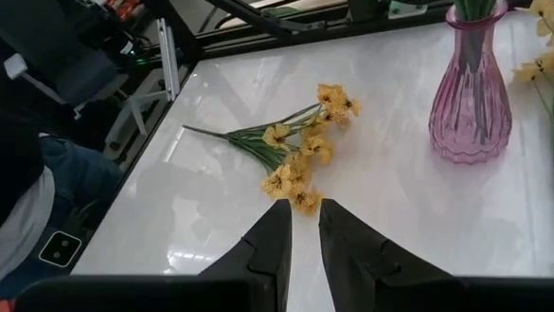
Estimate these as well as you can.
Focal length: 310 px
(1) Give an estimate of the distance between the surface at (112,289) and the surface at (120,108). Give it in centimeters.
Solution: 255.1
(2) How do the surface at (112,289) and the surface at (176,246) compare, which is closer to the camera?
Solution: surface at (112,289)
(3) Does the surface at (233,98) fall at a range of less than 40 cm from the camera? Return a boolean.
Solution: False
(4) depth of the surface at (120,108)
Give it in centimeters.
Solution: 228.2
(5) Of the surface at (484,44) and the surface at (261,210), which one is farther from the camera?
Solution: surface at (261,210)
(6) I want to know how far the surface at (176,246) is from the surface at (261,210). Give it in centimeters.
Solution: 12.6
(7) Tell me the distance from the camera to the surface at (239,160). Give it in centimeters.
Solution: 43.3
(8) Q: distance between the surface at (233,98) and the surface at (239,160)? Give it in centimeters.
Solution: 14.0
